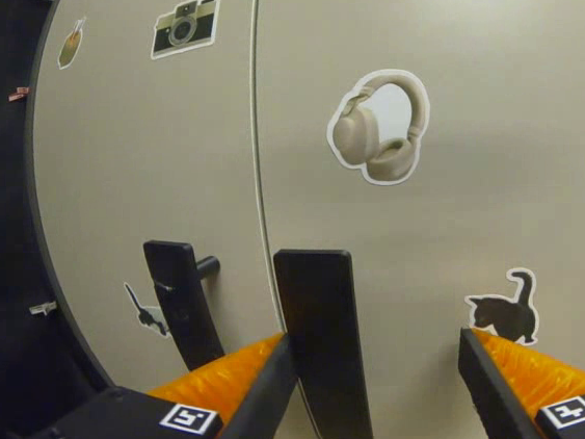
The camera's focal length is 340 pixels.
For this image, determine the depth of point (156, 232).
7.7 inches

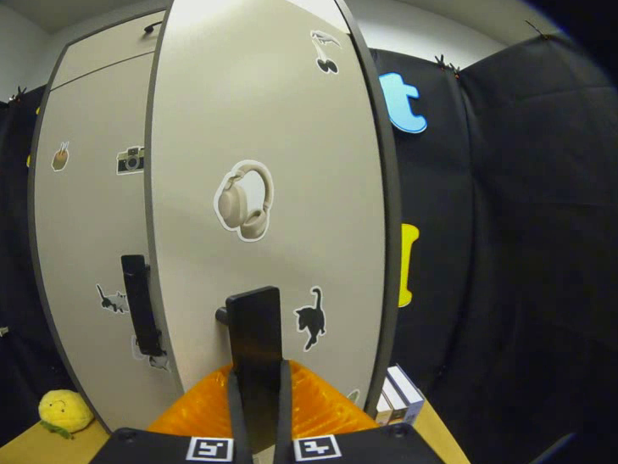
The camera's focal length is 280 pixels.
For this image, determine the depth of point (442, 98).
24.8 inches

